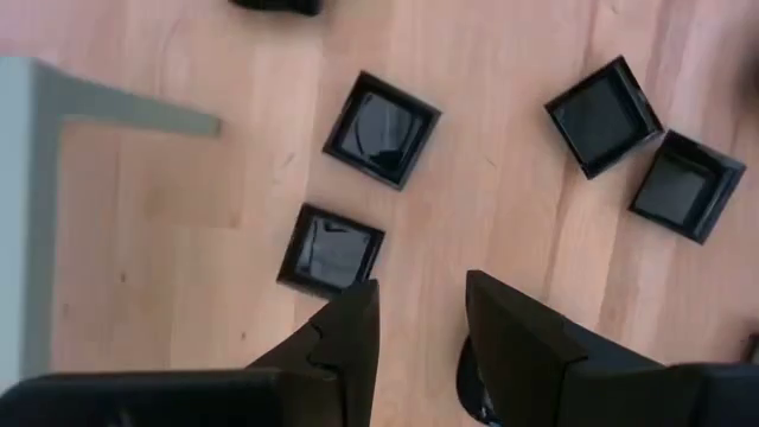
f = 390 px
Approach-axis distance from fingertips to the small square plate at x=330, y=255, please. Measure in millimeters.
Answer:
153 millimeters.
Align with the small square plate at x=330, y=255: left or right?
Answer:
Left.
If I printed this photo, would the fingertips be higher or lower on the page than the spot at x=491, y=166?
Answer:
Lower.
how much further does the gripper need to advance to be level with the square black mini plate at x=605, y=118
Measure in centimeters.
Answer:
17.4 centimeters.
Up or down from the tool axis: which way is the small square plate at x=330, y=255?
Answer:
Down.
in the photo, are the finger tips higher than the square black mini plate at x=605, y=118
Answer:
No.
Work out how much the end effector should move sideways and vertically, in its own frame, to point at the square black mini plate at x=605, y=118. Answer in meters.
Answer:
Right by 0.142 meters, up by 0.030 meters.
